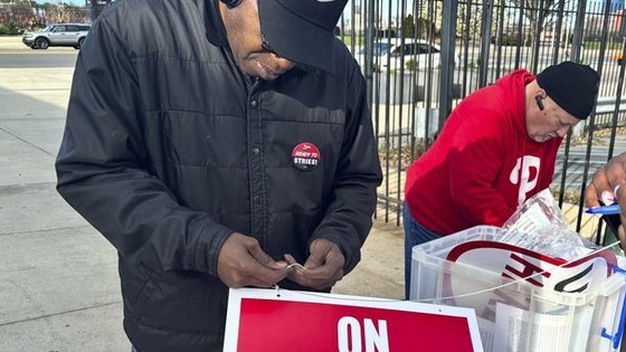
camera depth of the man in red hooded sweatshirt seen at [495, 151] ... 10ft
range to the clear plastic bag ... 7ft
